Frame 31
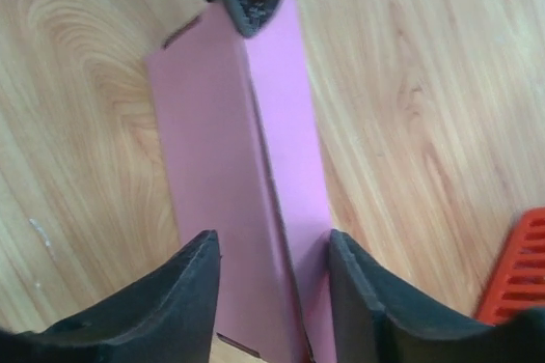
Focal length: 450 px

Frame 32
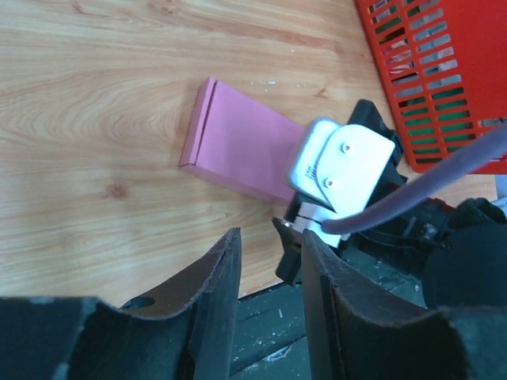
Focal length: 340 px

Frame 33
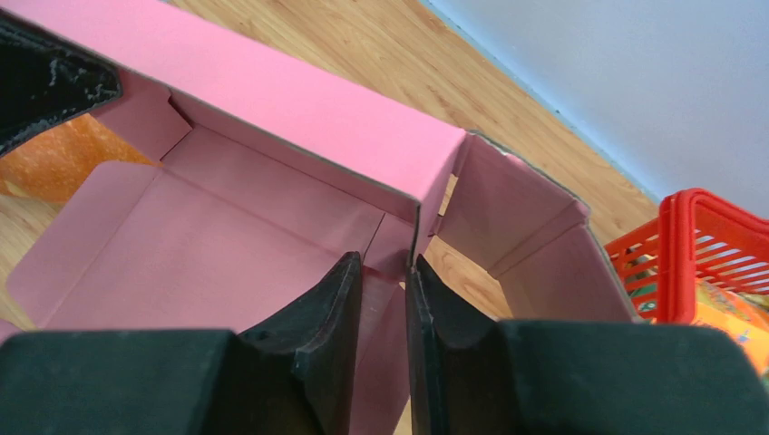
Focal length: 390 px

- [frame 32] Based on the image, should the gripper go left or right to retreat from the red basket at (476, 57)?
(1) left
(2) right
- 1
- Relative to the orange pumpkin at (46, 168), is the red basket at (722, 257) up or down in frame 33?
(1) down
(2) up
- 1
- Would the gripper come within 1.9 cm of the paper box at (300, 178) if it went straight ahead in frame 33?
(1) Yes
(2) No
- 2
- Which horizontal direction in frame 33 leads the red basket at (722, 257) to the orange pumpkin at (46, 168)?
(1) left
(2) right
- 1
